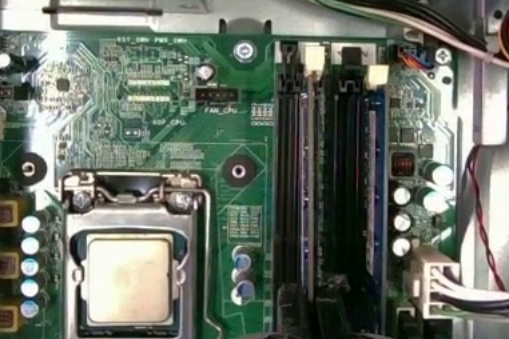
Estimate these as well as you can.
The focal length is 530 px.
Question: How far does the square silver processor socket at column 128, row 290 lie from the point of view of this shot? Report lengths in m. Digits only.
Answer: 0.184

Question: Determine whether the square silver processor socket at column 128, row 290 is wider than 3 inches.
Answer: Nope

